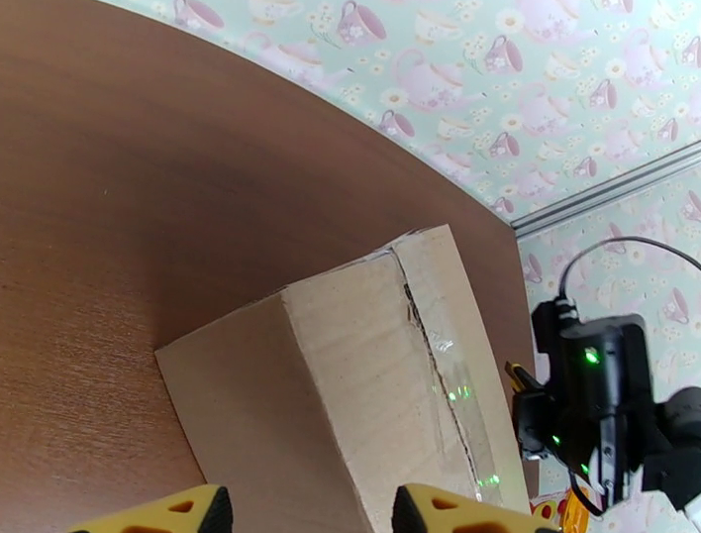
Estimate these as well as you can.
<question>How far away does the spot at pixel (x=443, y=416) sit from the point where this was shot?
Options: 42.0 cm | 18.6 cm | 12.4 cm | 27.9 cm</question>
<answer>18.6 cm</answer>
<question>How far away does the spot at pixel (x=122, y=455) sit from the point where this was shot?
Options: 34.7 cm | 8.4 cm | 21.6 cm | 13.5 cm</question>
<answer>21.6 cm</answer>
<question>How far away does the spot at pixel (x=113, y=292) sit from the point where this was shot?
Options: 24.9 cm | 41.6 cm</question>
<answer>24.9 cm</answer>
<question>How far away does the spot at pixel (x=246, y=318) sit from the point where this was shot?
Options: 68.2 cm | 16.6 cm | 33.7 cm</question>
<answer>16.6 cm</answer>
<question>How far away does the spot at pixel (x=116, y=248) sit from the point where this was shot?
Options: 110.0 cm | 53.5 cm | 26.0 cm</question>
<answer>26.0 cm</answer>
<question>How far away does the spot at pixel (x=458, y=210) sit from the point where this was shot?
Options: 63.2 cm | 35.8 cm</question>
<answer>63.2 cm</answer>
